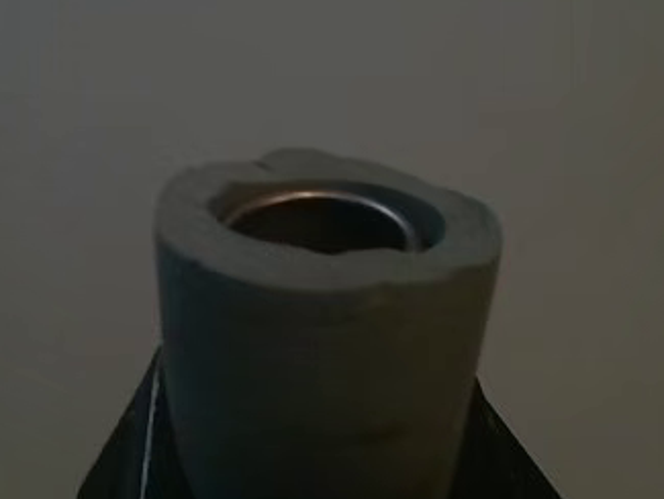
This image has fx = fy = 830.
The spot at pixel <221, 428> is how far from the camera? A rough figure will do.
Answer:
around 66 millimetres
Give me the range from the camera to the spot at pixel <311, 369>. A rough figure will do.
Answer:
around 64 millimetres
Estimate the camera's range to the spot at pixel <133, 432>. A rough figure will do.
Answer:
around 72 millimetres
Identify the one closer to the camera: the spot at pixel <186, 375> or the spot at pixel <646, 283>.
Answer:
the spot at pixel <186, 375>
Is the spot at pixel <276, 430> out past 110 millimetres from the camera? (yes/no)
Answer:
no
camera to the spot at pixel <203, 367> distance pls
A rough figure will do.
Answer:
around 66 millimetres
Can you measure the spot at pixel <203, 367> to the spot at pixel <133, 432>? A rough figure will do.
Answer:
around 12 millimetres
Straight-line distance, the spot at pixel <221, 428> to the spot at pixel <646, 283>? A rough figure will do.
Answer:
around 477 millimetres
